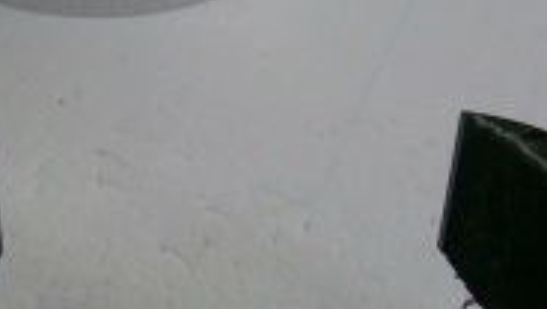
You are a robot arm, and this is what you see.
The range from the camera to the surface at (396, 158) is 8 inches.
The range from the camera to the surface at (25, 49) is 9 inches.
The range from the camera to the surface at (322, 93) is 9 inches.
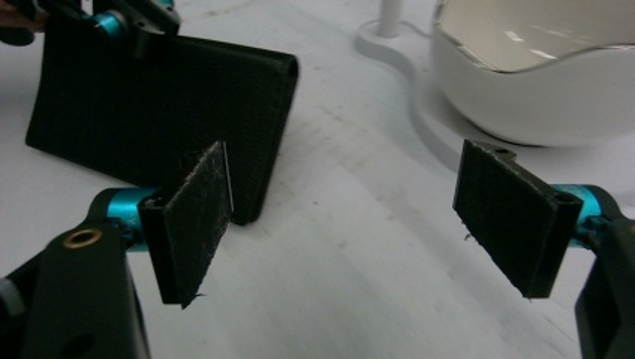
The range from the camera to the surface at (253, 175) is 7 inches.
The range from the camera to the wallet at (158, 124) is 8 inches.
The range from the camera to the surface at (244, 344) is 6 inches.
